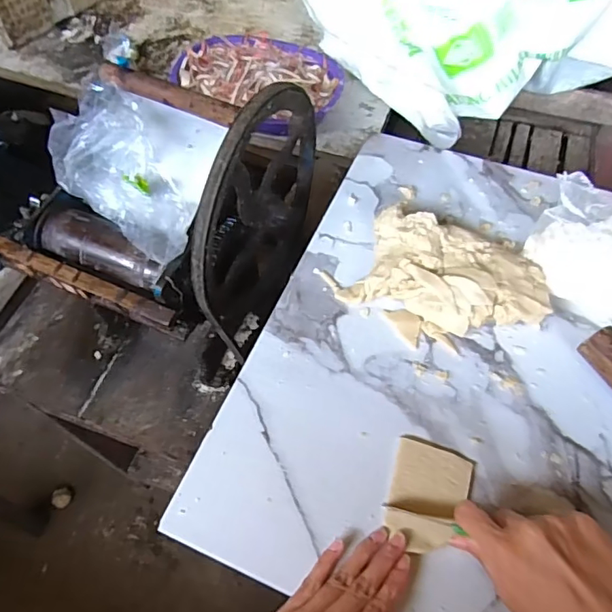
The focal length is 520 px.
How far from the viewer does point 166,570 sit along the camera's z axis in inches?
44.67

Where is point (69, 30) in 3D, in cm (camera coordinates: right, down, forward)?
(-50.0, -58.2, 109.2)

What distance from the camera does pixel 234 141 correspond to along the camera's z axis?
44.3 cm

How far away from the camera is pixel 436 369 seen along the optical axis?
18.21 inches

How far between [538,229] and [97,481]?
1.09 meters

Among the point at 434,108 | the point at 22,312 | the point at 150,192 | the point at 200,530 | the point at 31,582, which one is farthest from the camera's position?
the point at 31,582

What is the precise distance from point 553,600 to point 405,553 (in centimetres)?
10.3

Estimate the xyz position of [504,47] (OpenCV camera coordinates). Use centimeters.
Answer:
(33.6, -43.6, 87.2)

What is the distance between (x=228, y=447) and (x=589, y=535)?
0.878 feet

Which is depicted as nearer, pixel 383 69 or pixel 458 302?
pixel 458 302

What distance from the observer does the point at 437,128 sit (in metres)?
0.87

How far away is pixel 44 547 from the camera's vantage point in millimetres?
1127

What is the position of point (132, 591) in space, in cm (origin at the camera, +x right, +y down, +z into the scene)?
(-37.5, 61.8, 111.8)

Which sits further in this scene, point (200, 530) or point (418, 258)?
point (418, 258)

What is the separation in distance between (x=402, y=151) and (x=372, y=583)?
1.537ft

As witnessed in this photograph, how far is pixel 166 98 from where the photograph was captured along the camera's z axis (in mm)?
524

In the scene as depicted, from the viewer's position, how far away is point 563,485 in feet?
1.34

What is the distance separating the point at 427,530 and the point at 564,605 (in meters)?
0.11

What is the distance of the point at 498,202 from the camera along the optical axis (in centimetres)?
56.6

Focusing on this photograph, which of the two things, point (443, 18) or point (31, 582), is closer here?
point (443, 18)

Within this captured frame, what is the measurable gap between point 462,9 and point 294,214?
1.787 ft

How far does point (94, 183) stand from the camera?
541mm

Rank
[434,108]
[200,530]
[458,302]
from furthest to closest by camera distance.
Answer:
[434,108]
[458,302]
[200,530]
